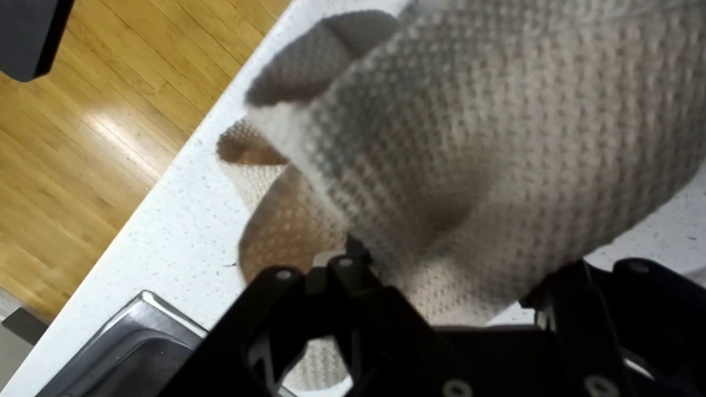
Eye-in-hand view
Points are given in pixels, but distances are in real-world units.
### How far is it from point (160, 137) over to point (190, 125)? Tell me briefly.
Estimated: 0.16 m.

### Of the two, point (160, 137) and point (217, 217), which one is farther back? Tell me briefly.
That's point (160, 137).

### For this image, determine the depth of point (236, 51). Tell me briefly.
That's 1.25 m.

